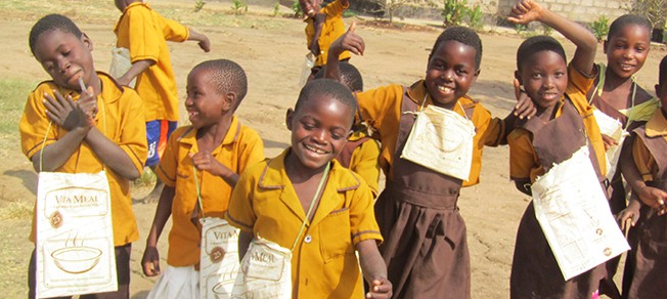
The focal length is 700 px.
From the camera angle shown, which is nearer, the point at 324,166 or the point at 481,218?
the point at 324,166

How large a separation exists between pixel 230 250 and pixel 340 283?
0.42 m

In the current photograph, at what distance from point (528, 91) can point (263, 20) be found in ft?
47.9

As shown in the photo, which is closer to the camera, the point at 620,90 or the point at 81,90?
the point at 81,90

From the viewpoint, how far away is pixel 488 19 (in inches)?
783

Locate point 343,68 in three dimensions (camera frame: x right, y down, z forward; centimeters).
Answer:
(5, -38, 330)

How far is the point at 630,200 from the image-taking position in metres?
3.18

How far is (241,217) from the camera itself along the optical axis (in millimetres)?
2348

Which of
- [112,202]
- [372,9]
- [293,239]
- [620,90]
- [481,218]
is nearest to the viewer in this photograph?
[293,239]

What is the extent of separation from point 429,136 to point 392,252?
0.51 metres

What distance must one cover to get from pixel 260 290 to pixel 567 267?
127 centimetres

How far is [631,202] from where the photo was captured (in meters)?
3.15

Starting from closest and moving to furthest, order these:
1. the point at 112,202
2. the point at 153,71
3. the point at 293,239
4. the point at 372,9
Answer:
the point at 293,239, the point at 112,202, the point at 153,71, the point at 372,9

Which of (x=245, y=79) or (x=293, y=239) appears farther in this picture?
(x=245, y=79)

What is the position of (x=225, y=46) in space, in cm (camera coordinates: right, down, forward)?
(-190, -181, 1226)

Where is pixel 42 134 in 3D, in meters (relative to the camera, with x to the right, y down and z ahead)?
(-1.05, -0.05, 2.53)

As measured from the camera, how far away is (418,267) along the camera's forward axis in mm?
2822

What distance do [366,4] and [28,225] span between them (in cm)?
1732

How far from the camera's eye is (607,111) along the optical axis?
3.23 meters

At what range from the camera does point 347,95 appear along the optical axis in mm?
2355

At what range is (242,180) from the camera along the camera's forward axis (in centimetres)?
233

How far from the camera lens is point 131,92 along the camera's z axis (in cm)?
276

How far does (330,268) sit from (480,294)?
1.90m
